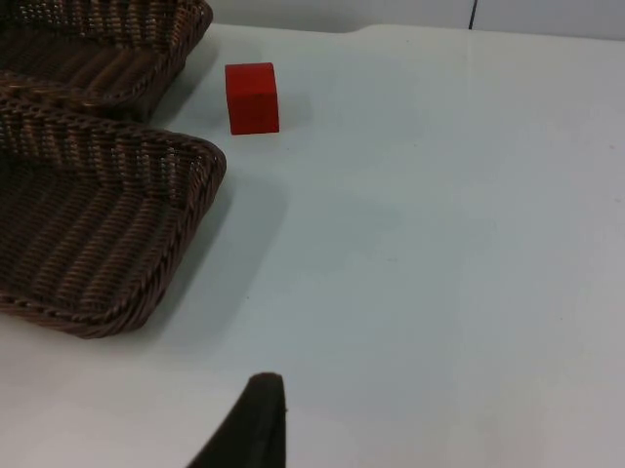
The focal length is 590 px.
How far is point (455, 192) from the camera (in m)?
0.543
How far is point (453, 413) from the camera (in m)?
0.404
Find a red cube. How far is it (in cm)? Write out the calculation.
Location: (250, 82)
Edge pixels: (250, 64), (254, 132)
Span in the image = √((254 − 250)² + (132 − 64)²) = 68 px
Real span ≈ 6.5 cm
Distance = focal length × real span / span in the image = 590 × 6.5 / 68 = 56.4 cm
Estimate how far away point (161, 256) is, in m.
0.416
